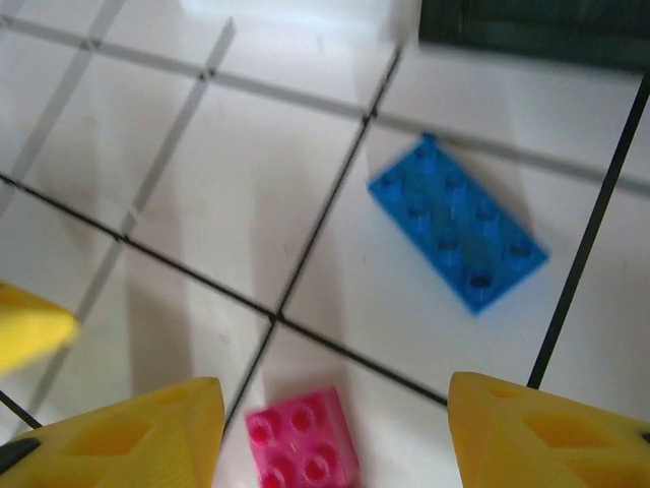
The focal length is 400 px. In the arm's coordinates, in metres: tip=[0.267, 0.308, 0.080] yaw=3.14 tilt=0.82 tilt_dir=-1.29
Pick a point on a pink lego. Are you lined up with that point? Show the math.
Pink lego: at (302, 444)
Going straight down, the gripper lands at: (383, 389)
Offset right in the image ≈ -0.027 m
Offset up in the image ≈ -0.018 m
Image right, in the arm's axes = (cos(yaw), sin(yaw)) = (cos(3.14), sin(3.14)) = (-1.000, 0.002)
Image up, in the arm's axes = (-sin(yaw), cos(yaw)) = (-0.002, -1.000)
Move = offset right · image right + offset up · image up = -0.027 · (-1.000, 0.002) + (-0.018) · (-0.002, -1.000) = (0.027, 0.018) m
Target = tip + move = (0.267, 0.308) + (0.027, 0.018) = (0.294, 0.326) m
Length of the move = √(0.027² + 0.018²) = 0.032 m
Lined up (within 0.02 m)? 0.032 ≥ 0.02, so no
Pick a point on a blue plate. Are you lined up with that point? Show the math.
Blue plate: at (457, 234)
Going straight down, the gripper lands at: (383, 389)
Offset right in the image ≈ 0.033 m
Offset up in the image ≈ 0.051 m
Image right, in the arm's axes = (cos(yaw), sin(yaw)) = (cos(3.14), sin(3.14)) = (-1.000, 0.002)
Image up, in the arm's axes = (-sin(yaw), cos(yaw)) = (-0.002, -1.000)
Move = offset right · image right + offset up · image up = 0.033 · (-1.000, 0.002) + 0.051 · (-0.002, -1.000) = (-0.033, -0.051) m
Target = tip + move = (0.267, 0.308) + (-0.033, -0.051) = (0.234, 0.257) m
Length of the move = √((-0.033)² + (-0.051)²) = 0.061 m
Lined up (within 0.02 m)? 0.061 ≥ 0.02, so no
